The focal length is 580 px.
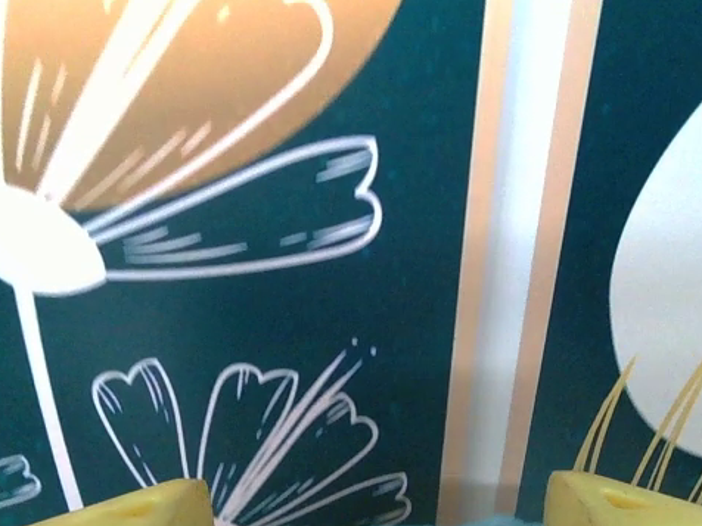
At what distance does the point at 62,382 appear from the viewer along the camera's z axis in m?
0.250

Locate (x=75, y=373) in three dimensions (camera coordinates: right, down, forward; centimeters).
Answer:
(-11.8, 4.7, 24.8)

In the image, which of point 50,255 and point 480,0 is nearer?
point 480,0

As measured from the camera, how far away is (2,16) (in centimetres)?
19.6

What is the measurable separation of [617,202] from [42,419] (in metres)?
0.264

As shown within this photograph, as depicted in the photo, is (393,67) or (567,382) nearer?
(393,67)

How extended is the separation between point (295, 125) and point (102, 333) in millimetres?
118

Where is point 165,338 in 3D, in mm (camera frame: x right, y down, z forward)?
(-78, 32, 245)

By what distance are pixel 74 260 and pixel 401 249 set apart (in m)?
0.129

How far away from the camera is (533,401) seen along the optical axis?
27.3 centimetres

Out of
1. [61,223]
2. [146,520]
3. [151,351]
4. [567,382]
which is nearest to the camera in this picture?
[146,520]

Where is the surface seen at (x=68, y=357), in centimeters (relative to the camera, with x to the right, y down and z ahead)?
(-11.9, 4.0, 24.5)

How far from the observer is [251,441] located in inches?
10.59

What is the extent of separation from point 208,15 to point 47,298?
4.99 inches

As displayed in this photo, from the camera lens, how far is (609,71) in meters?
0.217

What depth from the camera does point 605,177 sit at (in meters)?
0.233

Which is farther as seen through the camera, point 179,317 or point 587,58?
point 179,317

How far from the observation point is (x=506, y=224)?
23.8 centimetres

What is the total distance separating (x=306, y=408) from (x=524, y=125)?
0.153m

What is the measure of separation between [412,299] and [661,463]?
0.559ft

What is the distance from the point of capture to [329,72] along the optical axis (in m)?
0.210

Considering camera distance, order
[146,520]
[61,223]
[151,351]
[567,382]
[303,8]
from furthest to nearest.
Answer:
[567,382] → [151,351] → [61,223] → [303,8] → [146,520]

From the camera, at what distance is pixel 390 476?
0.284 meters
